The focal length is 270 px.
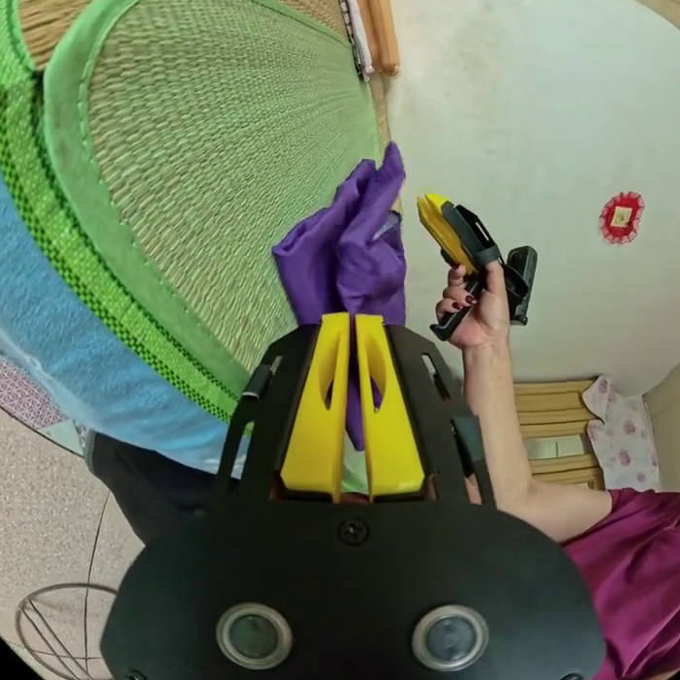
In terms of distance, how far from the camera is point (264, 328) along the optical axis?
20.3cm

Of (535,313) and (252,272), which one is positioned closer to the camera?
(252,272)

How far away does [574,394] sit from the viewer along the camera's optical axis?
2217 mm

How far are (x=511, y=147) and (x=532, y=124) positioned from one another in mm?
162

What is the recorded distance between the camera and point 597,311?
1569 millimetres

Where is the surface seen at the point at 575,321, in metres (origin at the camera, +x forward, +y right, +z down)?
(1.709, 1.921, -0.131)

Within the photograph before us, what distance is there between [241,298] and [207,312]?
0.04m

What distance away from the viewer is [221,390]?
5.90 inches

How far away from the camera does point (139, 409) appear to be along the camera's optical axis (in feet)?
0.45

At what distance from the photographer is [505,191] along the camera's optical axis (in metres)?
1.12

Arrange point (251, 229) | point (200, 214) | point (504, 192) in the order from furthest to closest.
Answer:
point (504, 192) > point (251, 229) > point (200, 214)

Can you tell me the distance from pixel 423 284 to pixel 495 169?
2.846ft

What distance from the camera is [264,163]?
0.618 feet

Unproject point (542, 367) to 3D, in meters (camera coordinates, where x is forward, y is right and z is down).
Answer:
(2.287, 2.045, 0.303)

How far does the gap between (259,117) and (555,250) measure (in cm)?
183.1

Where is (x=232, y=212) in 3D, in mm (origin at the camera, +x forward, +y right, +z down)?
(158, -71, -82)

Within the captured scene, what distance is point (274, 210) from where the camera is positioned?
0.696ft

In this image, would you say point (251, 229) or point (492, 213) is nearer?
point (251, 229)

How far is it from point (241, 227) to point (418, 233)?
1.47m

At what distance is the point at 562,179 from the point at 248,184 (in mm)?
1620

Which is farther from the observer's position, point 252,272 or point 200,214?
point 252,272

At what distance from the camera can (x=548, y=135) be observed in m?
0.82

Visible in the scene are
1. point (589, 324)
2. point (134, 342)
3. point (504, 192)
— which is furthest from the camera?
point (589, 324)
